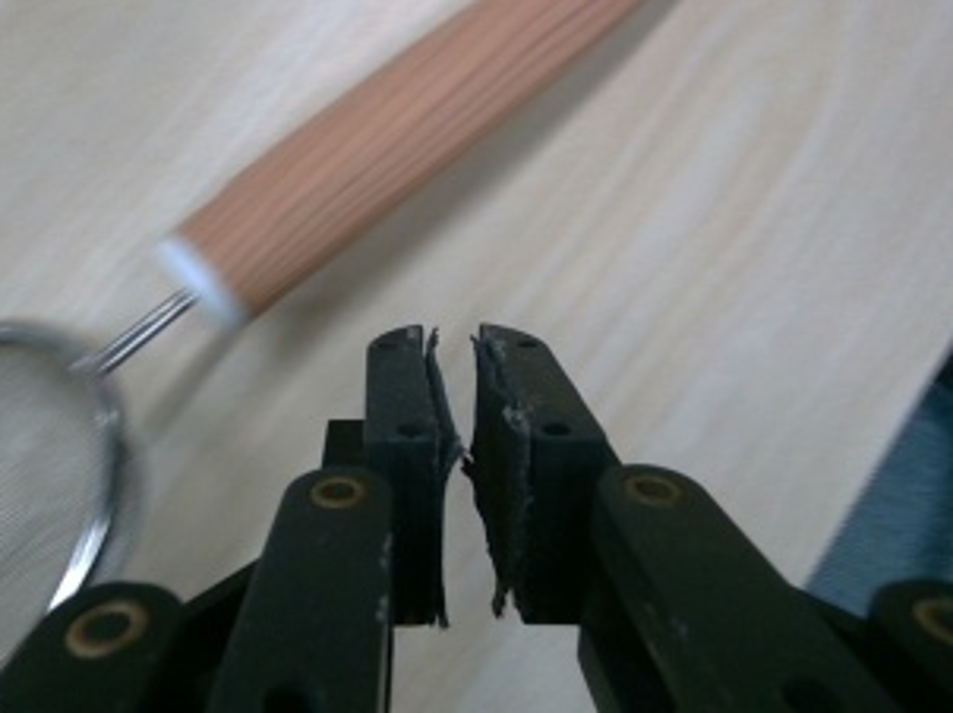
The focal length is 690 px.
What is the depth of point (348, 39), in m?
0.137
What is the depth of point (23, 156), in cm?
12.9
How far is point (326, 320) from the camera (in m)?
0.131
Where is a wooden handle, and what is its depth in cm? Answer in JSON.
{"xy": [348, 165], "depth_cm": 11.8}
